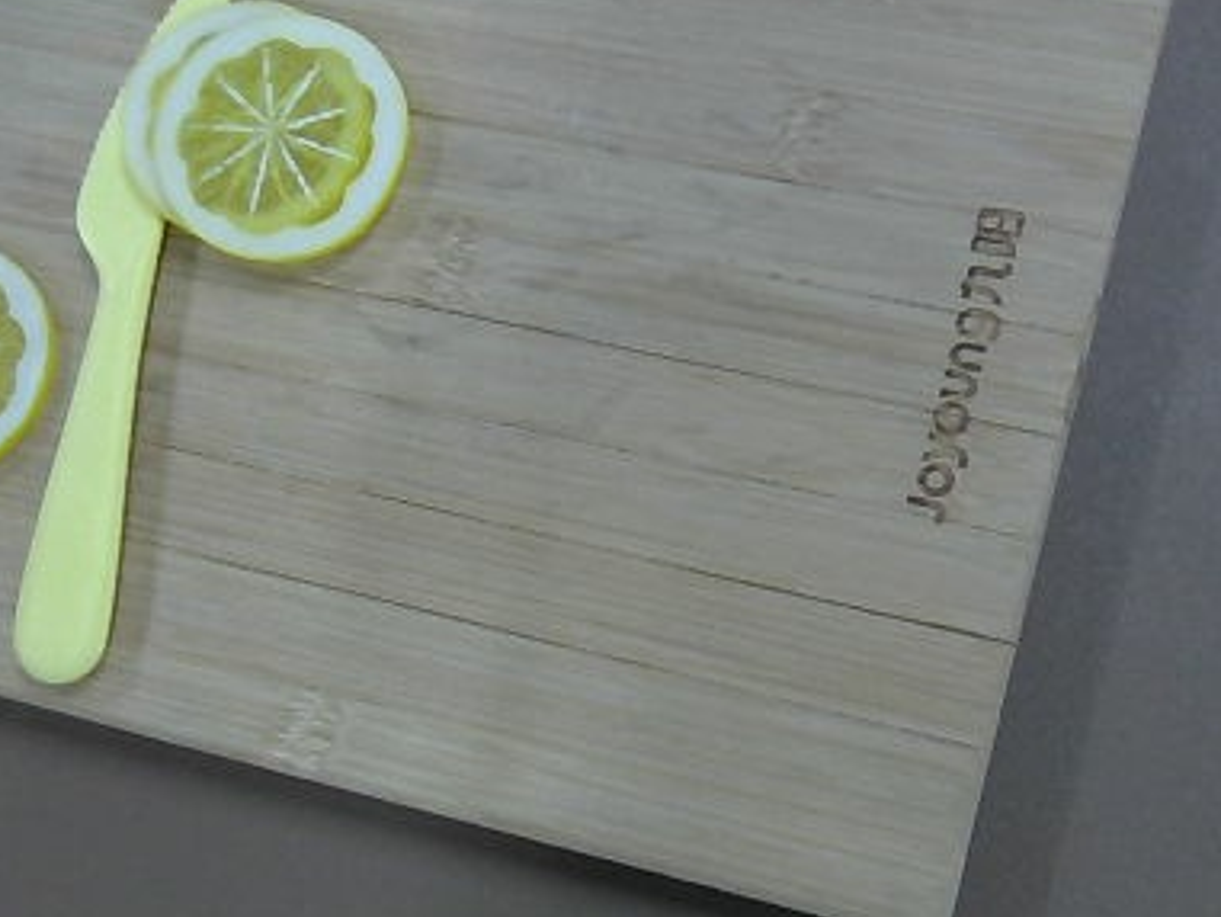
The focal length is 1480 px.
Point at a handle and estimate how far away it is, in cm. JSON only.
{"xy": [72, 559], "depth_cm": 33.3}
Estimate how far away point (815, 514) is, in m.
0.314
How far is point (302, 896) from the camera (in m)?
0.335
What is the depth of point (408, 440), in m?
0.331
